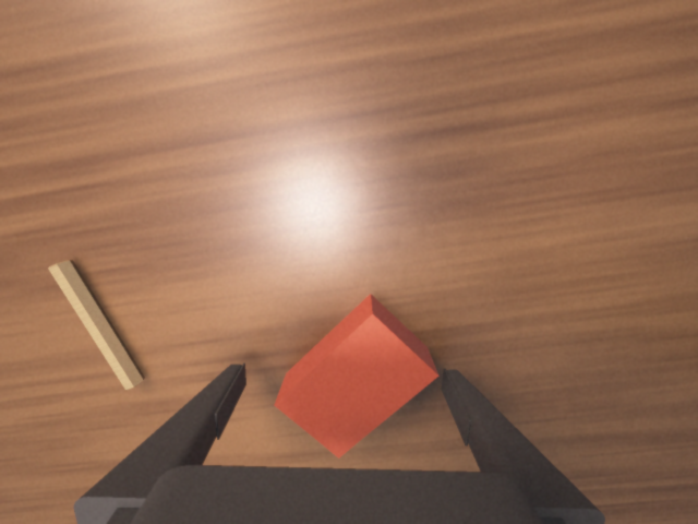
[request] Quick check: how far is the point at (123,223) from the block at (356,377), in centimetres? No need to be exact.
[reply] ~13cm
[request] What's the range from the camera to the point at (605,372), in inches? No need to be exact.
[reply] The camera is 6in from the point at (605,372).
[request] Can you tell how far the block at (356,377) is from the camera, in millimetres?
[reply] Its depth is about 138mm.
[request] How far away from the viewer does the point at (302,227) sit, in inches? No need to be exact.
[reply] 6in, roughly.
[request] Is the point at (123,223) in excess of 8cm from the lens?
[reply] Yes
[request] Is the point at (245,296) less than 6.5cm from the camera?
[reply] No
